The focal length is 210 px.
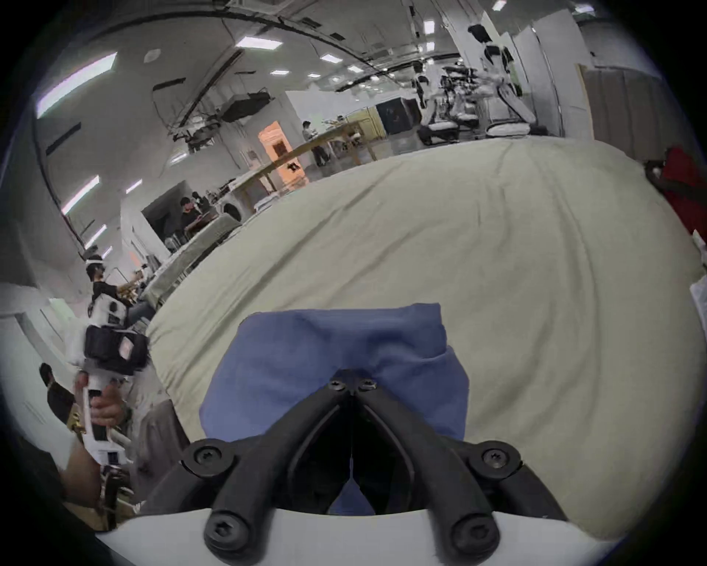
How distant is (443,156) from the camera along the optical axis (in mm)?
565

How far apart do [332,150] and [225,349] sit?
23.577ft

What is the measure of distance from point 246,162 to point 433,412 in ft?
28.384

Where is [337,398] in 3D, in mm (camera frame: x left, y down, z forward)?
(7, 49, 80)

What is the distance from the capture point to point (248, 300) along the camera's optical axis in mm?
349

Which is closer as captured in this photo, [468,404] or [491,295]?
[468,404]

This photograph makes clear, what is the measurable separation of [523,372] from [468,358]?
4.6cm

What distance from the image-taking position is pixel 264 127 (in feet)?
18.280

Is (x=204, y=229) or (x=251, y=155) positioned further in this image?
(x=251, y=155)

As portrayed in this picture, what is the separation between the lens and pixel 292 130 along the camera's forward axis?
5.548 metres

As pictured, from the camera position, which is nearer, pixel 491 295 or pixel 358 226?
pixel 491 295

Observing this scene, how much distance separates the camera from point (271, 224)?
727 millimetres

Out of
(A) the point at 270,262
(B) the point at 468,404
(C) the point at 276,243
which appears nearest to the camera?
(B) the point at 468,404

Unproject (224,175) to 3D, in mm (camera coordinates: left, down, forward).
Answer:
(4604, -3846, 5874)

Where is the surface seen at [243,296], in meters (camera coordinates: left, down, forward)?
(0.209, 0.026, 0.362)

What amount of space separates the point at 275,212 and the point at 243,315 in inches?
27.74

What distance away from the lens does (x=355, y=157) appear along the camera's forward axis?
1669 mm

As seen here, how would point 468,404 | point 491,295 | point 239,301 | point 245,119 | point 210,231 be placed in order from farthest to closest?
1. point 245,119
2. point 210,231
3. point 239,301
4. point 491,295
5. point 468,404

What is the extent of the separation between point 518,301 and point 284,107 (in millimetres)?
7852

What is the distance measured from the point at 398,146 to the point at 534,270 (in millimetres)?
5214

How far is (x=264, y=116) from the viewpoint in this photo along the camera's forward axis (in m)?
5.273

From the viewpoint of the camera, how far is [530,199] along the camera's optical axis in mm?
237

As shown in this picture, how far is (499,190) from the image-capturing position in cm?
28.9
